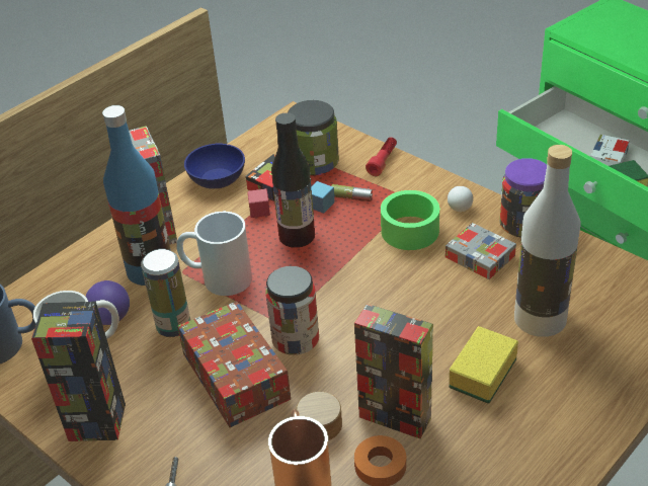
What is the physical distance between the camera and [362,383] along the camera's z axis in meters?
1.295

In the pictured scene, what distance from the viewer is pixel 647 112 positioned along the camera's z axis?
219.8cm

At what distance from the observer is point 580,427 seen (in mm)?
1314

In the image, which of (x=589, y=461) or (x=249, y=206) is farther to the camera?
(x=249, y=206)

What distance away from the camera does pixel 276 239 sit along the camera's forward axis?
5.372ft

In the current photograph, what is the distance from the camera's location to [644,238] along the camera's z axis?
241.8cm

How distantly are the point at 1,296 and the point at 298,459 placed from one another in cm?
51.8

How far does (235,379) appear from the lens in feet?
4.371

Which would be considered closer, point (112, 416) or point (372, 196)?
point (112, 416)

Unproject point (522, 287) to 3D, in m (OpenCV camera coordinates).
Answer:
(0.280, 0.062, 1.404)

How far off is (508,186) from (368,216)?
0.245 metres

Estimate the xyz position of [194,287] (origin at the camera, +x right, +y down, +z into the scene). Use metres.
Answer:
(-0.202, 0.069, 1.562)

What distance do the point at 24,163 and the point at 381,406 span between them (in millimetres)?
874

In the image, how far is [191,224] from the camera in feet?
5.513

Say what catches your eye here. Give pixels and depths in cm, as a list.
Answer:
- block [322,196]: 166.0 cm
- ball [460,198]: 163.5 cm
- box [480,250]: 154.9 cm

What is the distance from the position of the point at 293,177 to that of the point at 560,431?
1.786ft

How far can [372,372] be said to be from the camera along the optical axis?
1.272 metres

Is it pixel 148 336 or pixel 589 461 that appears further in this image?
pixel 148 336
